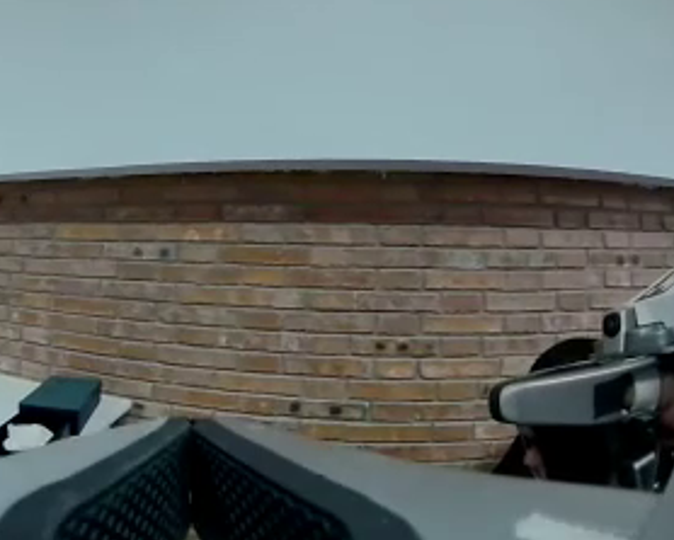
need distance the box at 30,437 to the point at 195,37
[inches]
It comes to 41.7 inches.

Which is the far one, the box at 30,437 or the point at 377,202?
Probably the point at 377,202.

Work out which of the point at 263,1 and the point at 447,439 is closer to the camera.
The point at 263,1, by the look of it.

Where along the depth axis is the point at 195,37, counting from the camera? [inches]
About 32.2 inches from the camera.

